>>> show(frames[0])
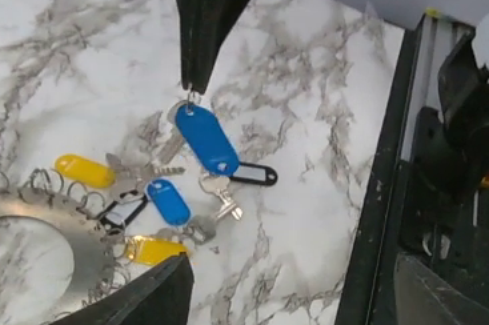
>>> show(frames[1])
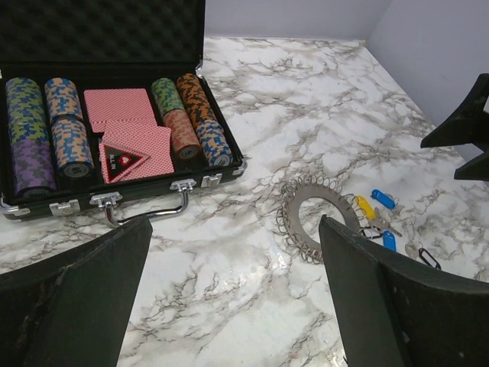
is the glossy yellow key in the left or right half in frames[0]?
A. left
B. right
A
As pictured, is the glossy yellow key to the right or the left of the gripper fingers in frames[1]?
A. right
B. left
A
